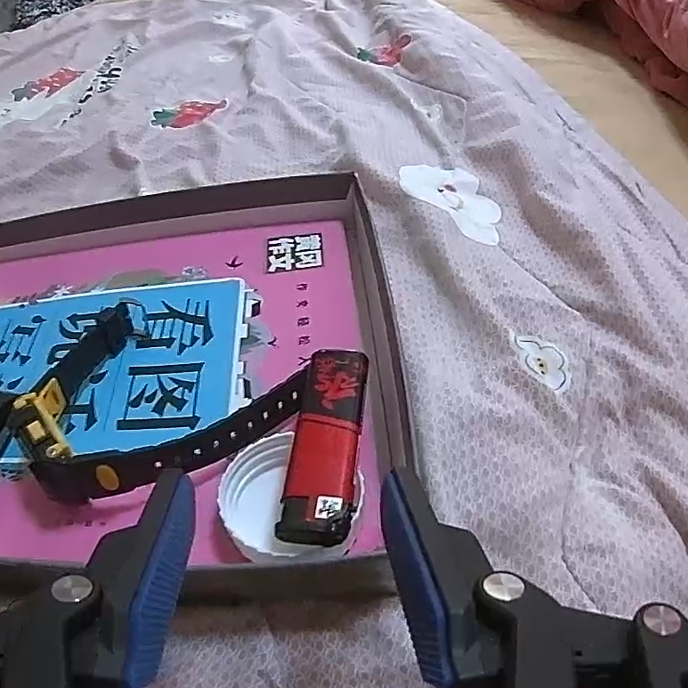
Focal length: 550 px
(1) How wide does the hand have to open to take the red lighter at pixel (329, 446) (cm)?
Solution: 2.3 cm
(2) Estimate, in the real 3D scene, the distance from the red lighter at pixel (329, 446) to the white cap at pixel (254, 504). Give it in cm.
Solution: 3.4 cm
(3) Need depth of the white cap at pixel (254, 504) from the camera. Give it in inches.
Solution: 7.3 in
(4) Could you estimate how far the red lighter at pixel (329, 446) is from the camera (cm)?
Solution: 18.0 cm
